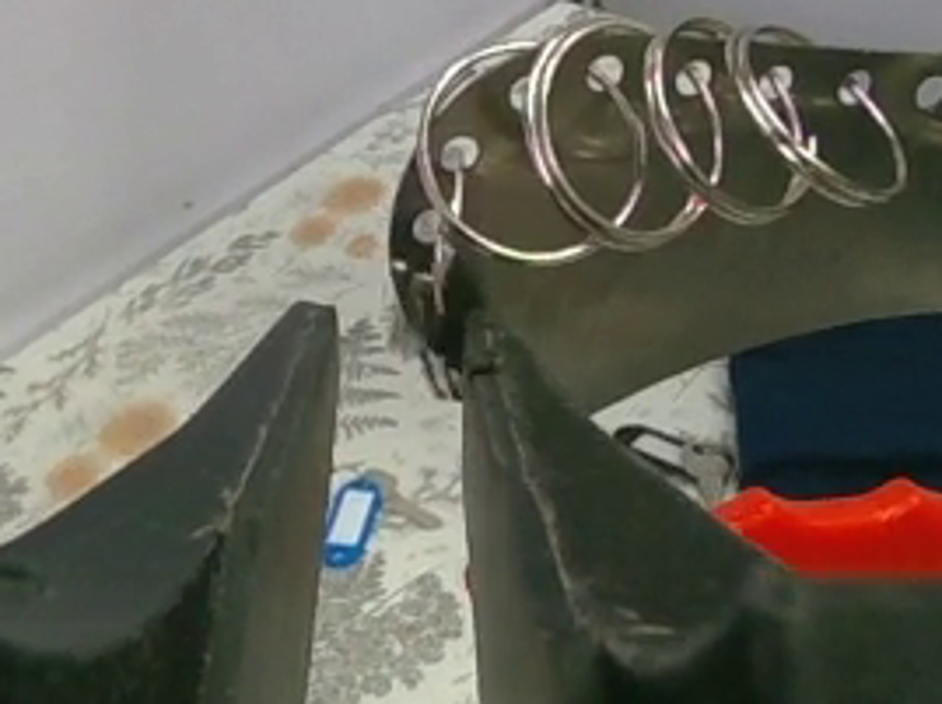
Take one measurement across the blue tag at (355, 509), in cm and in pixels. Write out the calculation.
True span ≈ 4.6 cm
Opposite edges: (336, 568), (366, 478)
Span in pixels = √((366 - 336)² + (568 - 478)²) = 95 px
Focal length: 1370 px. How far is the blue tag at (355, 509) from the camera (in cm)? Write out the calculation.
Distance = focal length · true span / span in pixels = 1370 · 4.6 / 95 = 66.3 cm
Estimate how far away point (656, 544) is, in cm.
8.5
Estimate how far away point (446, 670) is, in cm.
55.8
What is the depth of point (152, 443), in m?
0.702
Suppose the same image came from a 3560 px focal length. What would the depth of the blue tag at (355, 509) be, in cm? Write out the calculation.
Distance = focal length · true span / span in pixels = 3560 · 4.6 / 95 = 172.4 cm
